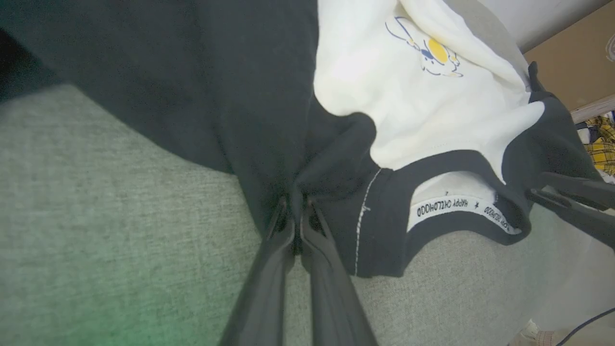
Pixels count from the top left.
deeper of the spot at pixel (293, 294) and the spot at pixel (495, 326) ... The spot at pixel (495, 326)
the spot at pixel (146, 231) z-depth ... 8.1 centimeters
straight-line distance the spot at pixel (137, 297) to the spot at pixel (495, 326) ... 21.8 centimeters
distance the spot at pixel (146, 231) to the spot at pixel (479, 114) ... 24.7 centimeters
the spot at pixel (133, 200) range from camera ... 8.1 centimeters
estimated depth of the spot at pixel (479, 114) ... 20.1 centimeters
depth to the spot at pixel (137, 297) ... 7.6 centimeters
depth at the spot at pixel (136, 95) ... 8.6 centimeters
